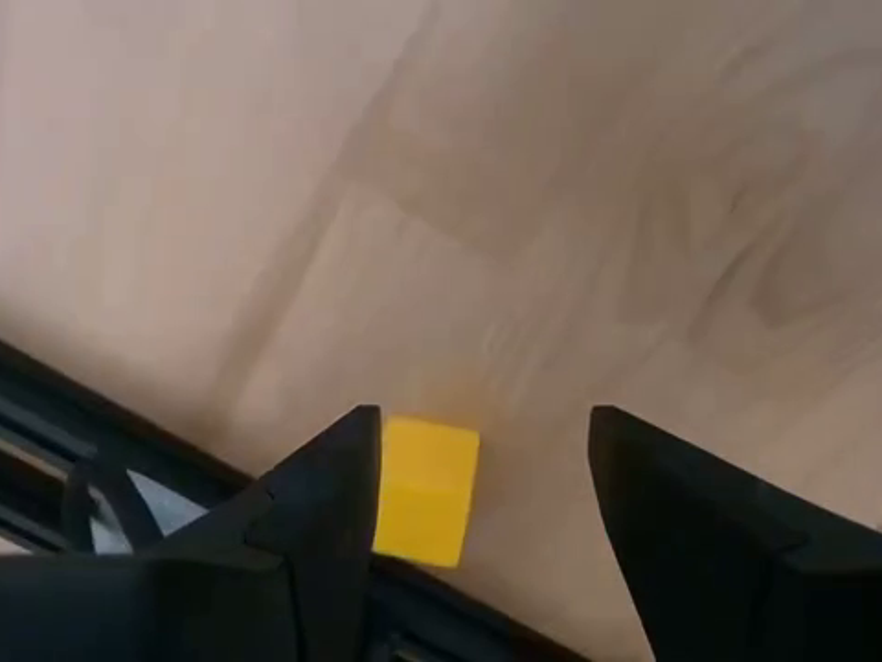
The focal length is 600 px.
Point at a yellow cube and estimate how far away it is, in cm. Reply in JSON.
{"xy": [425, 486], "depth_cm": 16.7}
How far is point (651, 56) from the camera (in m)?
0.130
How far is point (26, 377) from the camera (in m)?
0.196
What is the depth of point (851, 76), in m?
0.125
